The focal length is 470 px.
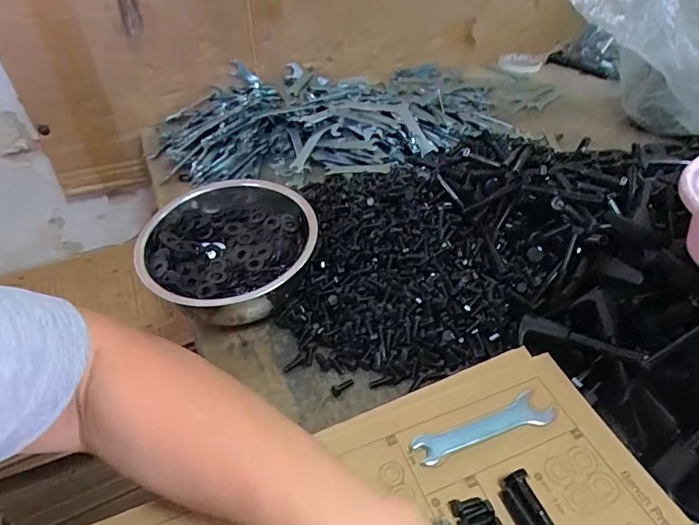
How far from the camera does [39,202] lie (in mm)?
804

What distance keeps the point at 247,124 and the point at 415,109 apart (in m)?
0.27

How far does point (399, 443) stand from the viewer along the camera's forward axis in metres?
0.34

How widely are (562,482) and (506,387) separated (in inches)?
2.98

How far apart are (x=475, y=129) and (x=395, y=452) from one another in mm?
547

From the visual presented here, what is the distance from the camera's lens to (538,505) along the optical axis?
0.30m

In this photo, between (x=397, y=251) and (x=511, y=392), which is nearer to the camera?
(x=511, y=392)

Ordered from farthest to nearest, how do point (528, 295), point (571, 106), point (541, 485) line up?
point (571, 106)
point (528, 295)
point (541, 485)

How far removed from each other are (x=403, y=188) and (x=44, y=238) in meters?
0.69

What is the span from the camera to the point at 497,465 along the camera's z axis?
333 millimetres

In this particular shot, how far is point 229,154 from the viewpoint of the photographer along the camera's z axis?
0.68 meters

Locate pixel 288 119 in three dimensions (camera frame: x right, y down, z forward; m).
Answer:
(-0.097, -0.228, 0.749)

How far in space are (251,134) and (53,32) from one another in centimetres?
31.8

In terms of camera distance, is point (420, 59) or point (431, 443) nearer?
point (431, 443)

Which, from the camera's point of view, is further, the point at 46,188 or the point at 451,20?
the point at 451,20

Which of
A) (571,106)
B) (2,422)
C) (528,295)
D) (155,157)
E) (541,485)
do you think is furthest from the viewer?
(571,106)

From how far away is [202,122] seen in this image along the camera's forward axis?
708 millimetres

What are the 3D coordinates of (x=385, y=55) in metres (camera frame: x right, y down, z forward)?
(0.074, -0.421, 0.953)

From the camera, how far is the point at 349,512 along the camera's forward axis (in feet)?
0.70

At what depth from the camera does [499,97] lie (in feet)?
3.17

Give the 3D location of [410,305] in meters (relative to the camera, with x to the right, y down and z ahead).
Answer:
(0.058, 0.041, 0.443)

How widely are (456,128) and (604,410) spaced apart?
464 millimetres

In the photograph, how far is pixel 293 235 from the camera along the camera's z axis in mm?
486
